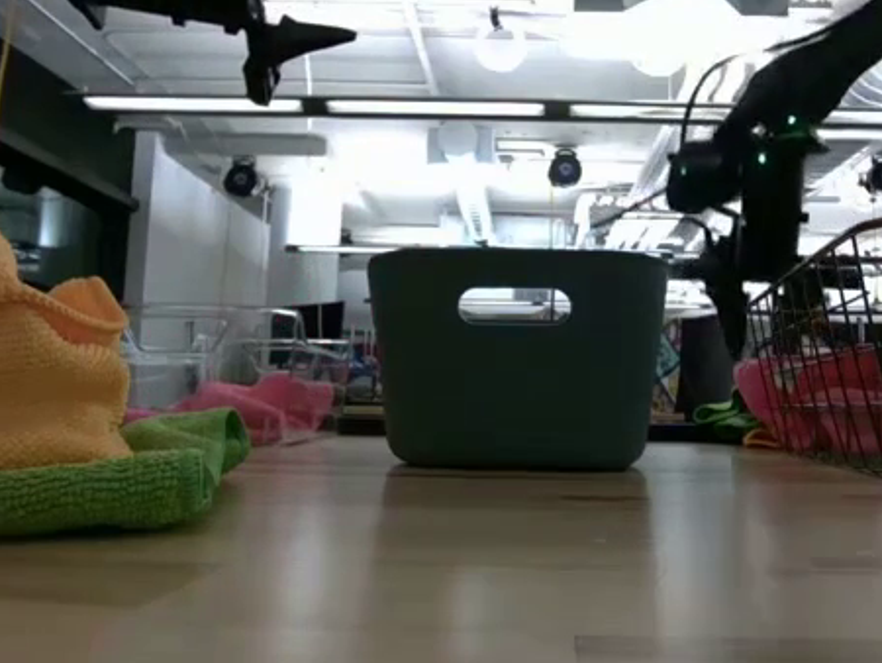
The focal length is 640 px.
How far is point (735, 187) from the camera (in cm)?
64.2
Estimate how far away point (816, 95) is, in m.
0.58
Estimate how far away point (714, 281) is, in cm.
58.9
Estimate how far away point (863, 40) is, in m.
0.55
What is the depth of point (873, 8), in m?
0.55
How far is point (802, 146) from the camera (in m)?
0.58
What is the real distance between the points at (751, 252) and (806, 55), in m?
0.18
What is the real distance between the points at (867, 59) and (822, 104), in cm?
4.9
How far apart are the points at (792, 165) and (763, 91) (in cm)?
7.3
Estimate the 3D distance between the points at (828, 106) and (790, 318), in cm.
20.1
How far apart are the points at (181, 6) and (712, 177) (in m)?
0.49
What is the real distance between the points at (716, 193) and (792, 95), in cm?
10.9
